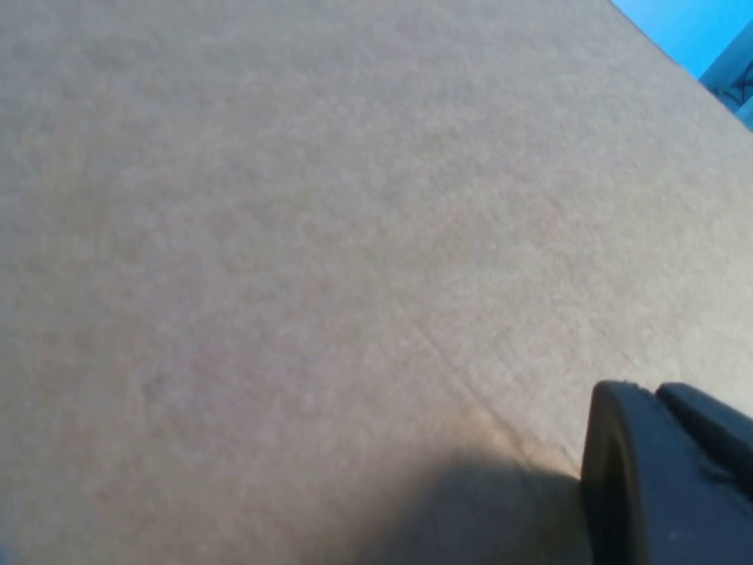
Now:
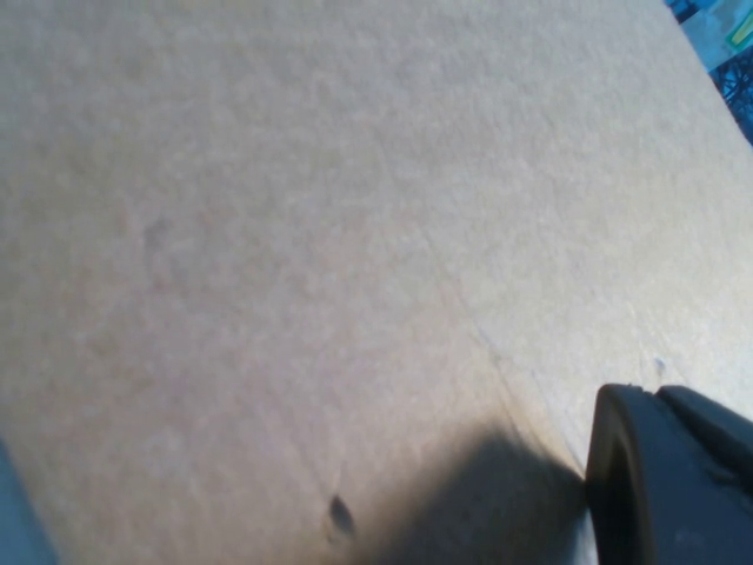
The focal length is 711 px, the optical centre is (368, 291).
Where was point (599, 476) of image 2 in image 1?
on the gripper
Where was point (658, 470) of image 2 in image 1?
on the gripper
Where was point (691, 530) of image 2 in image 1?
on the gripper
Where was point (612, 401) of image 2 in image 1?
on the gripper
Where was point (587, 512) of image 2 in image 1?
on the gripper
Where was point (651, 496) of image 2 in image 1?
on the gripper
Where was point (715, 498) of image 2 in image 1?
on the gripper
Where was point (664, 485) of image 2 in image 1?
on the gripper
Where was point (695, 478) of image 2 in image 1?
on the gripper
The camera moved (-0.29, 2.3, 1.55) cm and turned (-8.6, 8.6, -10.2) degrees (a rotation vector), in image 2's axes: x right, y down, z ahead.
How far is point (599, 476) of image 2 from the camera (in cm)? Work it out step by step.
Match in image 1: it moves with the camera, so can't triangulate
Estimated depth ≈ 10.9 cm
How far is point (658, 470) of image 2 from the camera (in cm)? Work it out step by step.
Match in image 1: it moves with the camera, so can't triangulate
Estimated depth ≈ 8.7 cm
